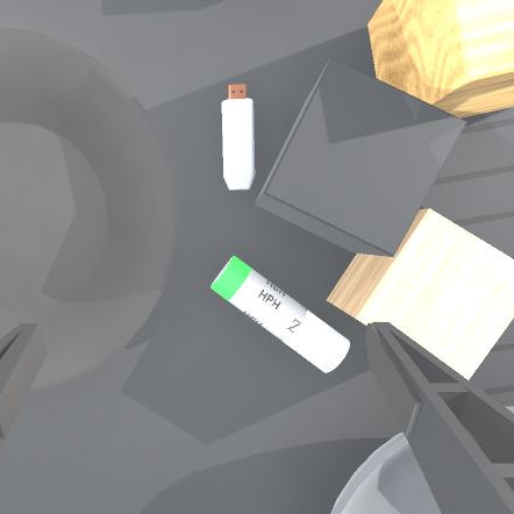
1. In the wrist view, how should the gripper be shifted to sit in line with the plug? (Unit: cm)
Right: 1.6cm, up: 2.2cm
2. Side of the block @ (359, 161) with respect to the end effector: left or right?
Right
3. The cube @ (438, 291) — left of the gripper or not? (yes/no)
No
